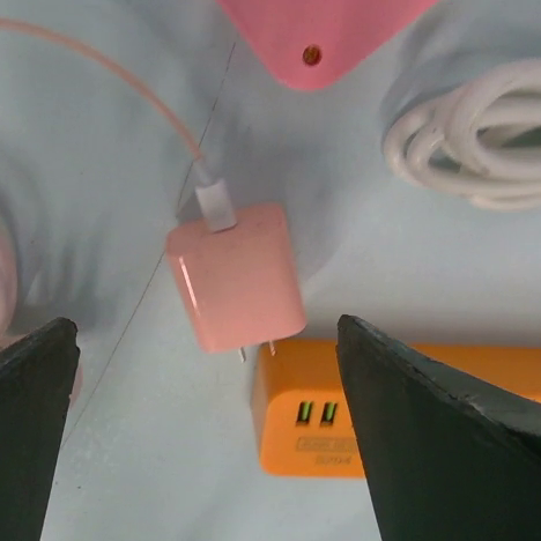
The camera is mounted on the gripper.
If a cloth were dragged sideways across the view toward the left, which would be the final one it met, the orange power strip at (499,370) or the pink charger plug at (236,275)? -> The pink charger plug
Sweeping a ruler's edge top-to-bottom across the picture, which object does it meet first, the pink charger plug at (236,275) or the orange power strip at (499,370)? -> The pink charger plug
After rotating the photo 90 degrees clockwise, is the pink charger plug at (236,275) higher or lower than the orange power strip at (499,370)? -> Higher
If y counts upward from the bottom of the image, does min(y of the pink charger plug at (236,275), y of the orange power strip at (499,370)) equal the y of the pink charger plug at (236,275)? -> No
